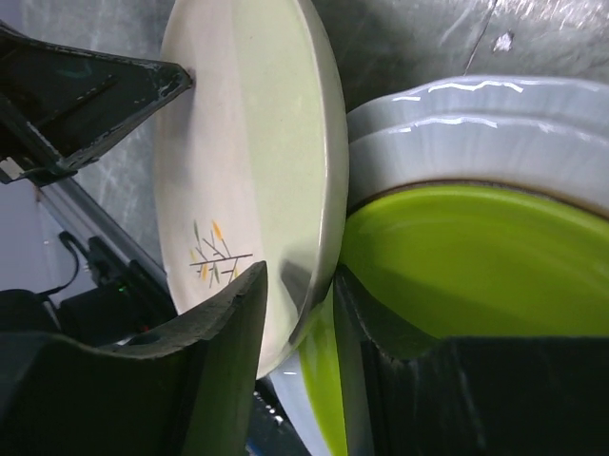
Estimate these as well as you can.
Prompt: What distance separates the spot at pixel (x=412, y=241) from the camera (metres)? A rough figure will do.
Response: Estimated at 0.12 m.

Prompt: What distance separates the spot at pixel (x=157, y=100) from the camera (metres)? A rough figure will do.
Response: Estimated at 0.21 m.

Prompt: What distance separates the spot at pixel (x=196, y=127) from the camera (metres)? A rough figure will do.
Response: Estimated at 0.23 m.

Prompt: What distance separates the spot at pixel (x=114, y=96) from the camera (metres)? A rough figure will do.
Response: Estimated at 0.20 m.

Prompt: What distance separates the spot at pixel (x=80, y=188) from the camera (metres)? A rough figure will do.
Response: Estimated at 0.45 m.

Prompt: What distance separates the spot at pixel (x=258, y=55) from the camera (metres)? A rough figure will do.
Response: Estimated at 0.17 m.

